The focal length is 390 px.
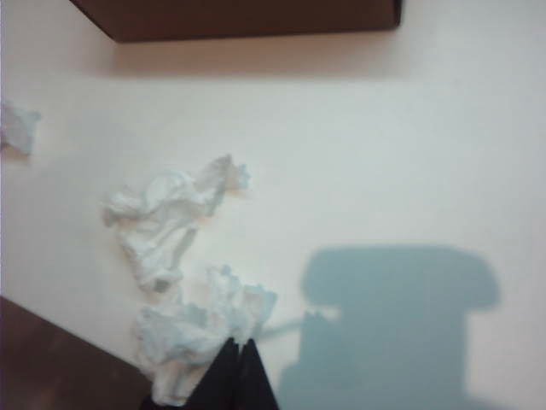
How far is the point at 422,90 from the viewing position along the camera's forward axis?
0.657 ft

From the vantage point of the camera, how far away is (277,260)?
0.652 ft

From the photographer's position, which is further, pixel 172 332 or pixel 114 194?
pixel 114 194

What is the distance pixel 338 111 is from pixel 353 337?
0.117 meters

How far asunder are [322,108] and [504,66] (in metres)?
0.091

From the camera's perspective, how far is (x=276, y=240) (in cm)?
20.2

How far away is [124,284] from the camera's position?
0.224 meters

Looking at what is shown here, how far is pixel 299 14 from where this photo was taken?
0.215m

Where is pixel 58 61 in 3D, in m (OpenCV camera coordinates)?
(-0.169, -0.109, 0.300)

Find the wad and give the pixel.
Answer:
(200, 328)

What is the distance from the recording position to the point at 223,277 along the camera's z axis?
195 mm

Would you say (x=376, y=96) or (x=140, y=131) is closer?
(x=376, y=96)

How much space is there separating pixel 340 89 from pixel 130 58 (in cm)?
15.6

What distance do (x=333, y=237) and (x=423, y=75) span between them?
0.097 metres

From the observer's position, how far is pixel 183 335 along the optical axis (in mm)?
161

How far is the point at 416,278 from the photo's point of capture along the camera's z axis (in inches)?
6.91

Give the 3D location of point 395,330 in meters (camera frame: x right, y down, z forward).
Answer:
(0.052, 0.056, 0.172)

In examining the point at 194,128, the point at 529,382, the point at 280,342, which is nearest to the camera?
the point at 529,382
